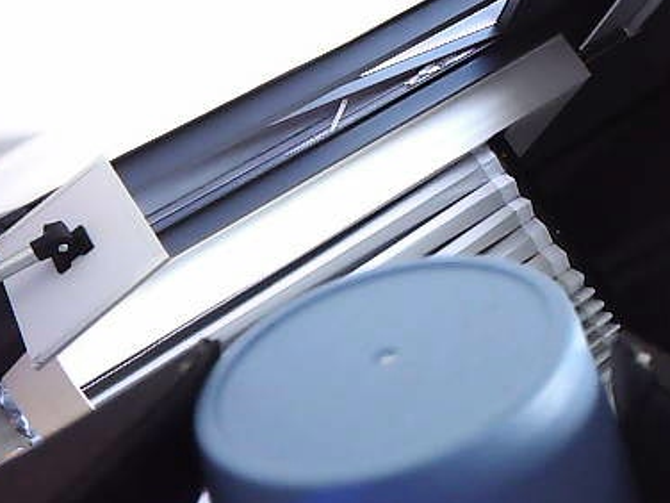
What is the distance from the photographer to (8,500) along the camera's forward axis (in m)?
0.09

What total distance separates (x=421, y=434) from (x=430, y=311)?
2.3 cm

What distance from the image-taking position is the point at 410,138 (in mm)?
2816

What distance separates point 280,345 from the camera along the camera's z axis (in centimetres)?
12.0

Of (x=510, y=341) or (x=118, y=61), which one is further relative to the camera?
(x=118, y=61)

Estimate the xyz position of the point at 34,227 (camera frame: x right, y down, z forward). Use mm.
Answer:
(-442, -38, 1255)

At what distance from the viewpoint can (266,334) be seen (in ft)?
0.41

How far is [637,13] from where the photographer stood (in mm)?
2612

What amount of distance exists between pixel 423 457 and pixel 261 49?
4.592 feet

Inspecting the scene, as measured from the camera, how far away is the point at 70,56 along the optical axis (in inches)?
46.76

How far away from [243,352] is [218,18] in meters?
1.23

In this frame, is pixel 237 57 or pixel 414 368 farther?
pixel 237 57

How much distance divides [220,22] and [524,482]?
4.173ft

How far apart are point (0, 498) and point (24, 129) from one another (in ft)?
4.37

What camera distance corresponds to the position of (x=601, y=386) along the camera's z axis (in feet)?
0.37

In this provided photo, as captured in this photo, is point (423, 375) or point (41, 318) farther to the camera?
point (41, 318)

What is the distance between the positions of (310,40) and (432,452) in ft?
4.81

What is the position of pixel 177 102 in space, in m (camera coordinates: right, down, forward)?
(-0.283, -0.270, 1.483)

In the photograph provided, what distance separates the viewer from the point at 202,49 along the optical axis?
52.75 inches

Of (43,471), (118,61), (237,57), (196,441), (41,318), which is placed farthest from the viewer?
(237,57)

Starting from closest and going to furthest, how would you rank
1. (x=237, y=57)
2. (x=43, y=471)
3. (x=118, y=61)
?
(x=43, y=471) → (x=118, y=61) → (x=237, y=57)

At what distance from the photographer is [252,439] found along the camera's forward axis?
104 millimetres

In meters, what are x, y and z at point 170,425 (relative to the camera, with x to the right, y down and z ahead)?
(-0.022, 0.023, 0.113)
